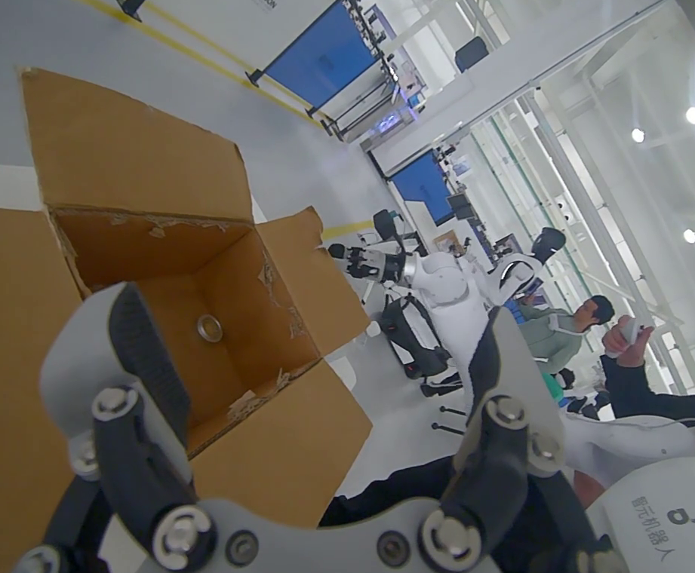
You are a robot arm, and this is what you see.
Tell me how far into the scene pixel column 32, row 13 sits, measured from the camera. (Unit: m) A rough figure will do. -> 1.37 meters
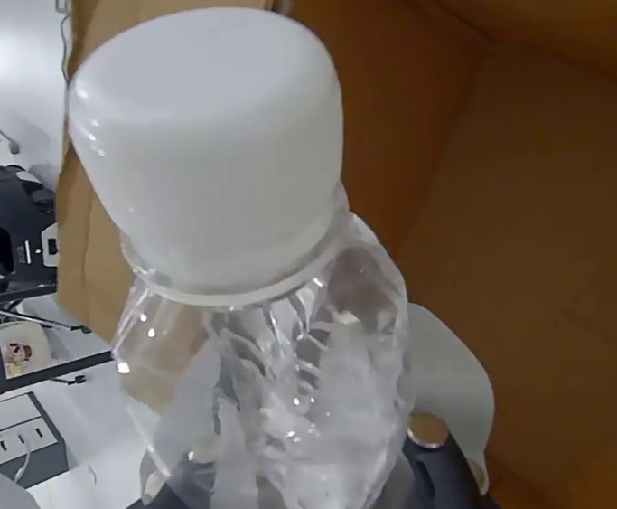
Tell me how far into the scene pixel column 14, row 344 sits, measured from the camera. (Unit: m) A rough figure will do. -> 2.40 meters
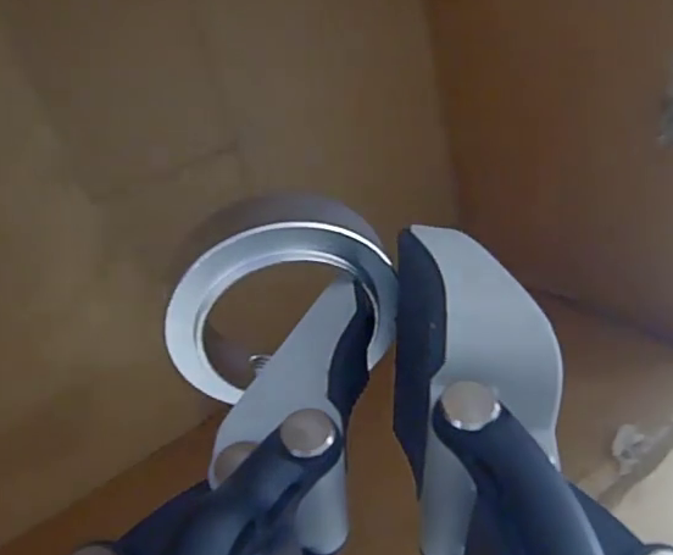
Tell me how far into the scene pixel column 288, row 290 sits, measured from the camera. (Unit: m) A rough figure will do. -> 0.28 meters
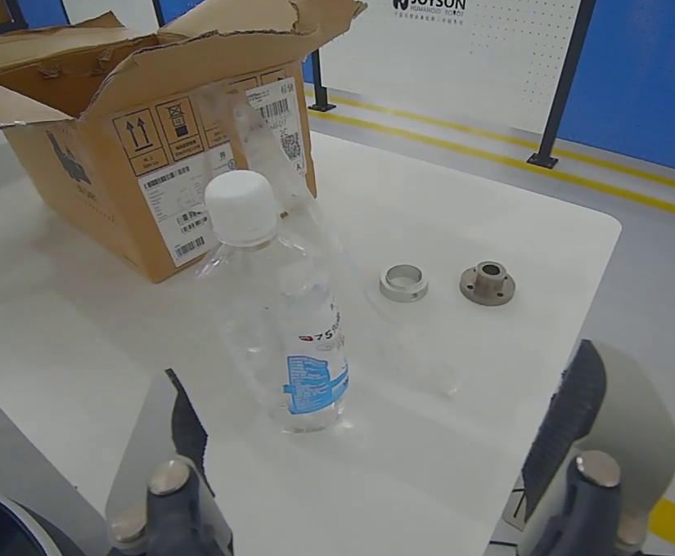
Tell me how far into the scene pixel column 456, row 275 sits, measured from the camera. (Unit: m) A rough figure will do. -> 0.41 meters
